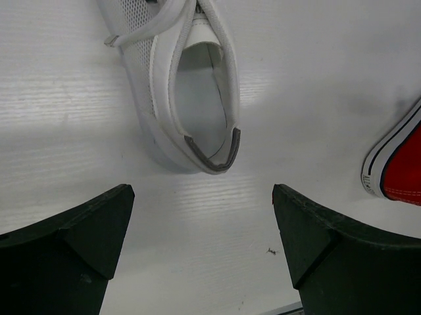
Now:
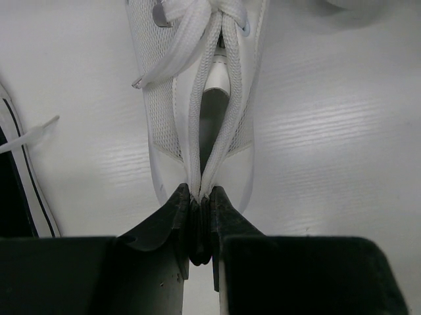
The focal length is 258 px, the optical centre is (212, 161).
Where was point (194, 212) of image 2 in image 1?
on the gripper
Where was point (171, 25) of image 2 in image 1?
moved
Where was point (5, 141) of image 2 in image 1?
out of view
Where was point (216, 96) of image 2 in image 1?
moved
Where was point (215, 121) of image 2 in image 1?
moved
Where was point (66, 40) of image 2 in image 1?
out of view
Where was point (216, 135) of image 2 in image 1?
moved
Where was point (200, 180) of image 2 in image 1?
moved
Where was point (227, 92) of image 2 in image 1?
moved
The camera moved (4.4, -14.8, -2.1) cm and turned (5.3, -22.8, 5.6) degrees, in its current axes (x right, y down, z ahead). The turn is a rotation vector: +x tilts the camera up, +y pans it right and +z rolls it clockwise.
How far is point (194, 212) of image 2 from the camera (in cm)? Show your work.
Match in image 1: it moves with the camera, so can't triangulate
Depth by eye ≈ 11.9 cm
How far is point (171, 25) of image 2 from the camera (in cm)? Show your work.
Match in image 1: it moved, so can't triangulate
Depth by eye ≈ 10.7 cm
